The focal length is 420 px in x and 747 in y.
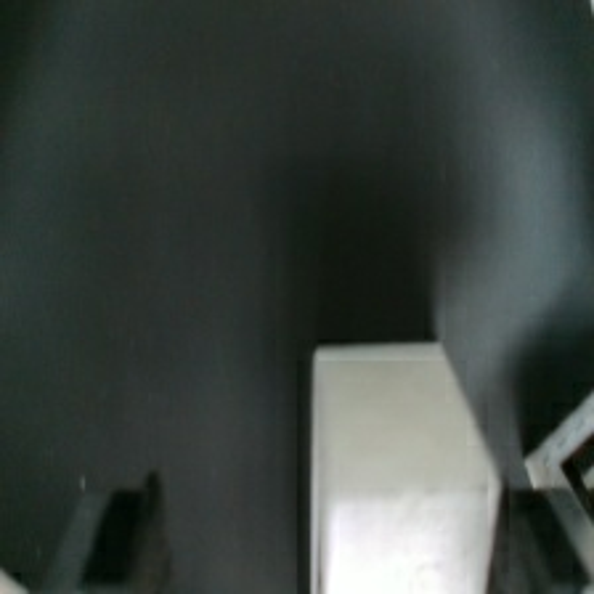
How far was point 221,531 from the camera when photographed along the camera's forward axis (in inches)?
4.27

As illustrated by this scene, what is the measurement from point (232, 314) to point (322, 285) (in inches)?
0.83

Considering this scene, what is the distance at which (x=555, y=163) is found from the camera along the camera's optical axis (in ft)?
0.305

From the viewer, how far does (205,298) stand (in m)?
0.095

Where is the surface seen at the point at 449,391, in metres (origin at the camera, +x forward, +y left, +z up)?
(0.089, -0.031, -0.012)

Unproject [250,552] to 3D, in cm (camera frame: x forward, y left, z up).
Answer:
(11.0, 1.3, -3.9)

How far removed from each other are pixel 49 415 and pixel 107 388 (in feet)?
0.047

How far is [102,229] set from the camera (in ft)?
0.296

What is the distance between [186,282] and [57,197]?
0.092 ft

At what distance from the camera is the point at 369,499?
0.237ft

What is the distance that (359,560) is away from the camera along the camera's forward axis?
75 millimetres

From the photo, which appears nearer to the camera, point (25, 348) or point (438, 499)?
point (438, 499)

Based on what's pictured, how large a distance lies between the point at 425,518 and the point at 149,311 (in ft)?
0.207

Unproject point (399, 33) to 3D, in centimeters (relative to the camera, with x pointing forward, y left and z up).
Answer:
(8.5, -2.0, 3.0)

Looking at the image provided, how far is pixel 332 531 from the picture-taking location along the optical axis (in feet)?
0.240

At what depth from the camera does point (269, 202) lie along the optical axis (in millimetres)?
91

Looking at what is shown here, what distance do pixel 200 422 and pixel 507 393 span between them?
0.076 meters

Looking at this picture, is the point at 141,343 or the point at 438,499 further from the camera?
the point at 141,343

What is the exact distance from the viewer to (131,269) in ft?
0.303

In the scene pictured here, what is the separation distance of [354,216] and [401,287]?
0.015 metres
